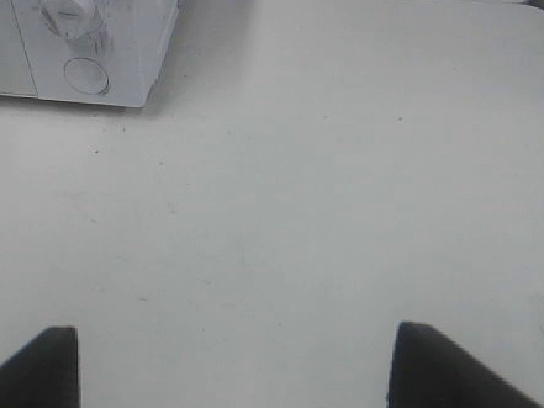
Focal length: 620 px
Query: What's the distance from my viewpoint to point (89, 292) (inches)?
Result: 16.4 inches.
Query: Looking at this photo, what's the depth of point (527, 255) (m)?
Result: 0.463 meters.
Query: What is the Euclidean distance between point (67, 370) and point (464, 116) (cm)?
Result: 51.7 centimeters.
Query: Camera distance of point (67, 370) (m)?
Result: 0.107 meters.
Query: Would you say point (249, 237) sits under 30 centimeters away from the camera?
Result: No.
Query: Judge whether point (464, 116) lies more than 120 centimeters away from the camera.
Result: No.
